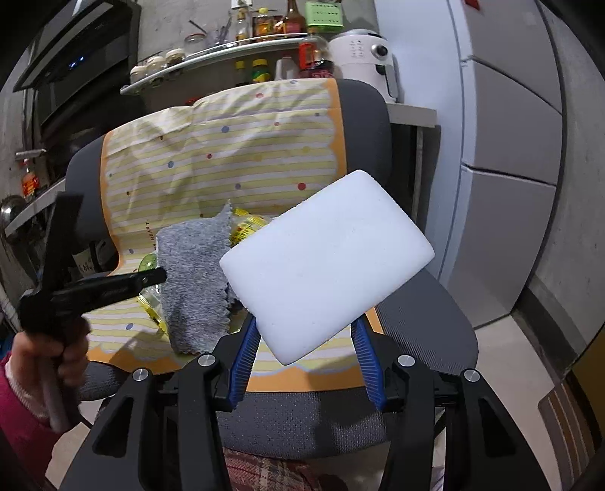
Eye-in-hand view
How much distance lies between the white foam sponge at pixel (324, 264) and point (153, 368), point to point, in m? Tell me briefly. Answer: Close to 0.251m.
Point to the chair seat. Answer: (423, 313)
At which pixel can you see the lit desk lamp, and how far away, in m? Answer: I'd need a view that shows the lit desk lamp, and this one doesn't.
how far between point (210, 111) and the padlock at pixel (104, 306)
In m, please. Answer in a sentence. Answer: I can't see the padlock here.
